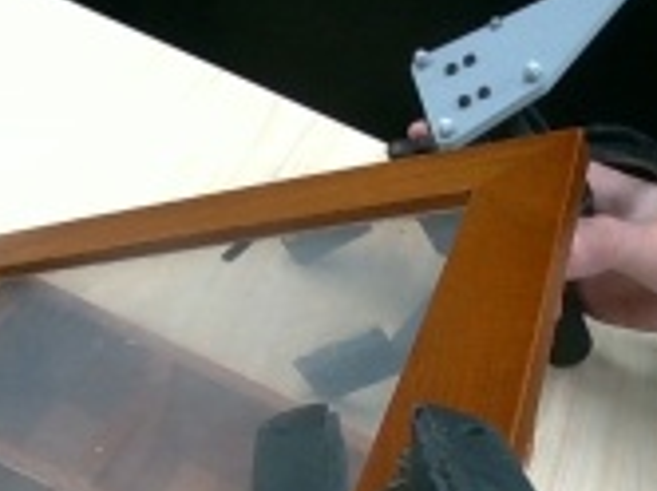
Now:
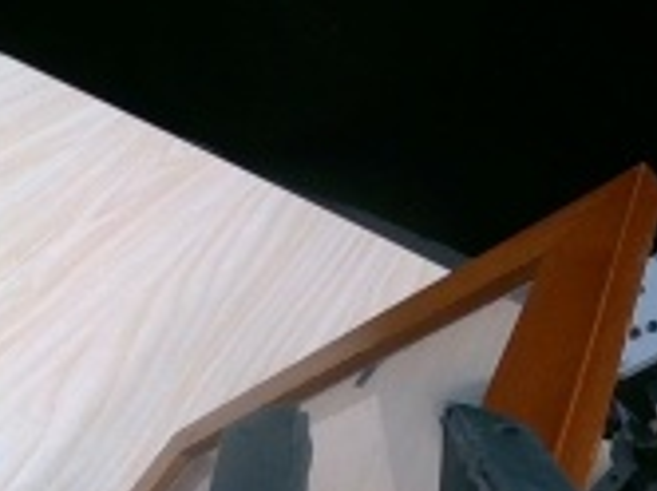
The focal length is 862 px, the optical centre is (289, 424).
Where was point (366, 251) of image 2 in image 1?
[210, 86]
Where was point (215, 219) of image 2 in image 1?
[39, 51]
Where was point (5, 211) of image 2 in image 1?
out of view
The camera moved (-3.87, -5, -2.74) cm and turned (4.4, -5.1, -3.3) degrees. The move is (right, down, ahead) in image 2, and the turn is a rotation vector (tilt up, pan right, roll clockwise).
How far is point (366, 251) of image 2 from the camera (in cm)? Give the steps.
In image 1: (210, 86)
Lens distortion: small
Corrected for the turn = (210, 86) rotated by (-4.4, 5.1, 3.3) degrees = (305, 160)
Parallax in y = 160 − 251 = -91 px
Pixels from centre = 160 − 424 = -264 px
Depth = (focal length × move down − pixels from centre × move ahead) ÷ parallax = (862 × (-5) − (-264) × (-2.74)) ÷ (-91) = (-4310 − 723.36) ÷ (-91) = -5033.36 ÷ (-91) = 55.3 cm
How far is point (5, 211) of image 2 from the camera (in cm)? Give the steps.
In image 1: out of view, so can't triangulate
Depth ≈ 47.9 cm
